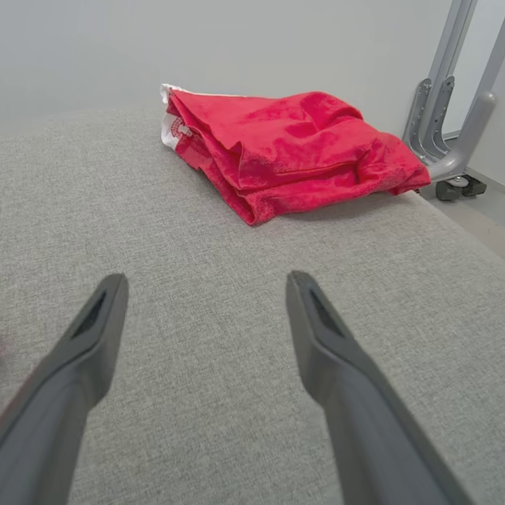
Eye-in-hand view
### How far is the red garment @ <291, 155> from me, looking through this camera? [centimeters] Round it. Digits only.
27

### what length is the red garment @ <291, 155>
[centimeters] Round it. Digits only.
19

